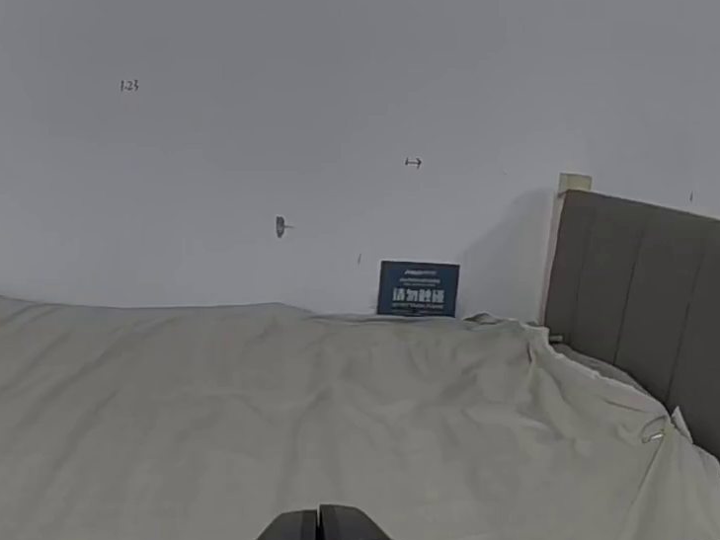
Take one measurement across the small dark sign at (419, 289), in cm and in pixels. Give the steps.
True size ≈ 17.4 cm
Edges: (379, 287), (456, 291)
Size in pixels = √((456 − 379)² + (291 − 287)²) = 77 px
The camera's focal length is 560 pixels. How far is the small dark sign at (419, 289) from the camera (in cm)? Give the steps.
Distance from the camera = focal length × true size / size in pixels = 560 × 17.4 / 77 = 126.5 cm
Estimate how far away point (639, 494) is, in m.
0.511
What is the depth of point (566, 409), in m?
0.726
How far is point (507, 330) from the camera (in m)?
1.087
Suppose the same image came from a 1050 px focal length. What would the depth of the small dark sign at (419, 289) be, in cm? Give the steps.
Distance from the camera = focal length × true size / size in pixels = 1050 × 17.4 / 77 = 237.3 cm
